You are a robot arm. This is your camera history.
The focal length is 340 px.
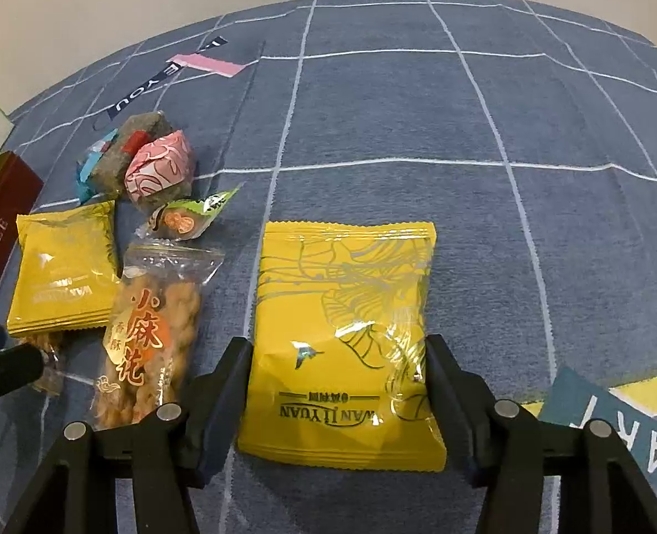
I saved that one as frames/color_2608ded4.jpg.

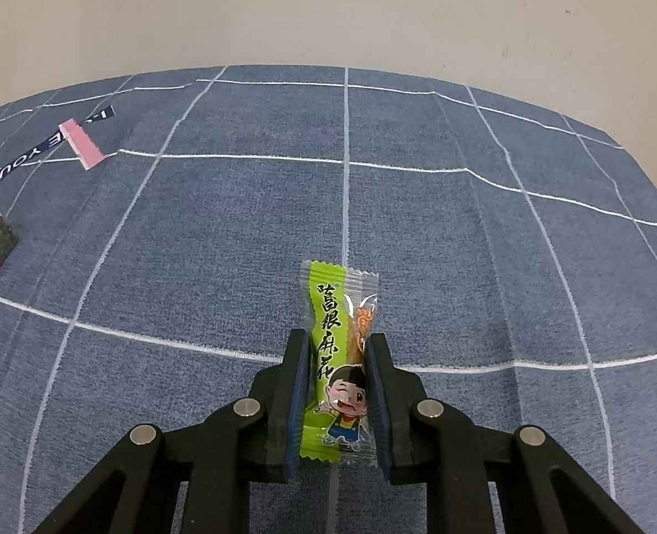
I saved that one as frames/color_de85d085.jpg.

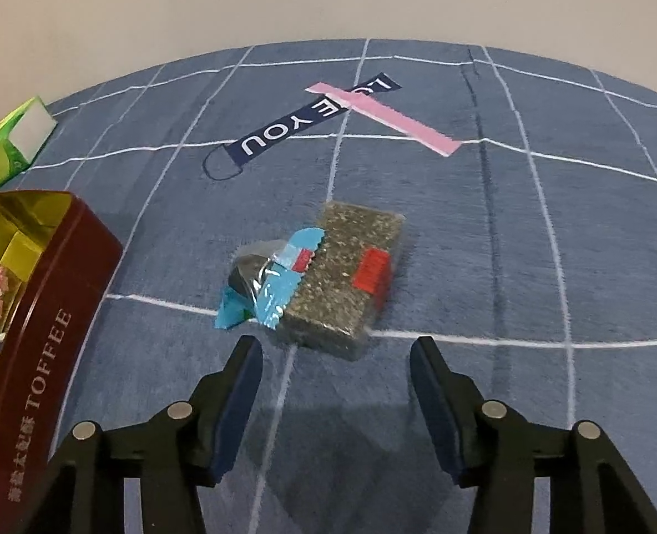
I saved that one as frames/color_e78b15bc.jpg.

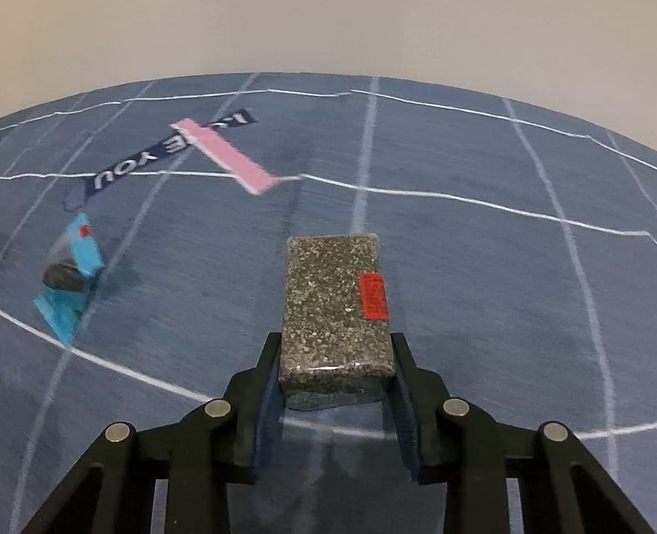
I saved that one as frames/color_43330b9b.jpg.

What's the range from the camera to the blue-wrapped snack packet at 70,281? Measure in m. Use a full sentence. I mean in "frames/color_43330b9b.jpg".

Along the camera's viewing axis, the blue-wrapped snack packet at 70,281 is 0.128 meters out.

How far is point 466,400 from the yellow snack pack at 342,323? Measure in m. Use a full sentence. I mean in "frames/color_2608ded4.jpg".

The vector from point 466,400 to the yellow snack pack at 342,323 has a length of 0.049 meters.

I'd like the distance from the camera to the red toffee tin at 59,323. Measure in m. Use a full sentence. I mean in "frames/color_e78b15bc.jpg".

The red toffee tin at 59,323 appears at a camera distance of 0.142 meters.

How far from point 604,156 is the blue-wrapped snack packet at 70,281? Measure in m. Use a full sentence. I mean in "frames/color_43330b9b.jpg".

The straight-line distance between the blue-wrapped snack packet at 70,281 and point 604,156 is 0.394 meters.

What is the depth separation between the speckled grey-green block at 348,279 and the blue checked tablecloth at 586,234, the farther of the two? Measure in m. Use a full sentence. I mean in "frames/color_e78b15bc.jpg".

Compared with the speckled grey-green block at 348,279, the blue checked tablecloth at 586,234 is farther from the lens by 0.022 meters.

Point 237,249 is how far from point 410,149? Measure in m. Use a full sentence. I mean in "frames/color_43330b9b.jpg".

The distance separating point 410,149 and point 237,249 is roughly 0.129 meters.

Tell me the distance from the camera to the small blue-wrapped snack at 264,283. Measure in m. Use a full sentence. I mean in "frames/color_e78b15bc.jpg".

The small blue-wrapped snack at 264,283 has a depth from the camera of 0.131 meters.

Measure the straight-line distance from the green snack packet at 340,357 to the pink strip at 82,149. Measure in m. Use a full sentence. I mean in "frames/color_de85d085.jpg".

The estimated distance from the pink strip at 82,149 to the green snack packet at 340,357 is 0.256 meters.

